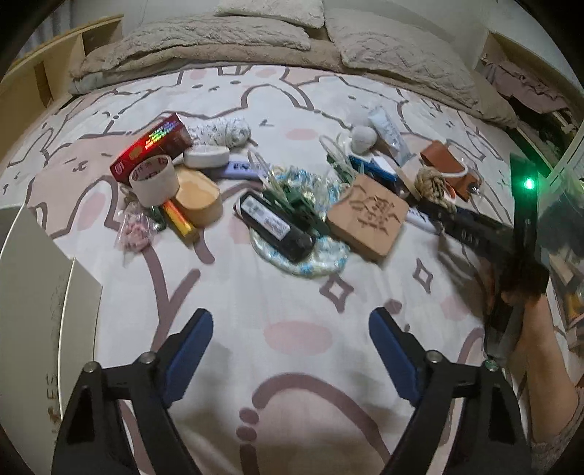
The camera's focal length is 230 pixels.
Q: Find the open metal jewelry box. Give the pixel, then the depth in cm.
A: can't see any open metal jewelry box
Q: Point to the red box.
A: [153, 146]
